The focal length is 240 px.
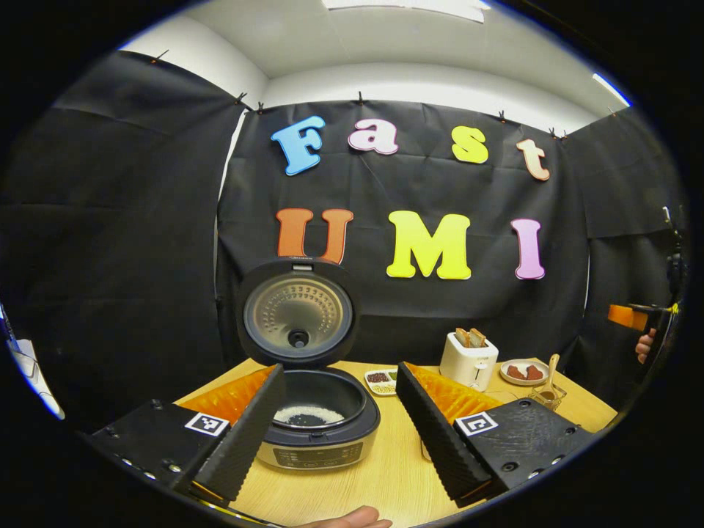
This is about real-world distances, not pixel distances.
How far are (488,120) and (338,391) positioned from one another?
1.36 metres

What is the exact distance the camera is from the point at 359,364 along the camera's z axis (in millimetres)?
727

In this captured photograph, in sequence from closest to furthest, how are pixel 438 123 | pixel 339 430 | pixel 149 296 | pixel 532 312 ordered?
pixel 339 430 → pixel 149 296 → pixel 532 312 → pixel 438 123

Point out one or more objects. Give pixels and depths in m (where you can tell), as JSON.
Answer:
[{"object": "rice cooker", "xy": [317, 419]}, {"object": "plate", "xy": [523, 370], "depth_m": 0.514}, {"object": "wooden table", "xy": [386, 477]}, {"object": "white toaster", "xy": [468, 360], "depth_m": 0.465}]

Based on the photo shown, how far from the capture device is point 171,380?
63.4 centimetres

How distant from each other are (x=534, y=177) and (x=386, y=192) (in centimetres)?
72.0

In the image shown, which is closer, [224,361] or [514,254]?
[514,254]

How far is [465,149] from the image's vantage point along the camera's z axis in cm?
82.8

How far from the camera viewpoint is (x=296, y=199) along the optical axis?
88.7cm

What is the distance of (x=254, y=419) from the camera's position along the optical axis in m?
0.08

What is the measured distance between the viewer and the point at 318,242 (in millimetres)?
864

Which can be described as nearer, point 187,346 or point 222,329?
point 187,346

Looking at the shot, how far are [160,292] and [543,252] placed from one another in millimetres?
1518

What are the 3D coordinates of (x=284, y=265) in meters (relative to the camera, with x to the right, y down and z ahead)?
(-0.103, 0.003, 0.349)

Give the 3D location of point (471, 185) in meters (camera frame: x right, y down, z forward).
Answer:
(0.490, -0.365, 0.822)

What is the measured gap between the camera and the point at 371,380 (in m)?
0.57

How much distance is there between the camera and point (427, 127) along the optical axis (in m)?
0.85

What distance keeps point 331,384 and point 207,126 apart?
1.17m
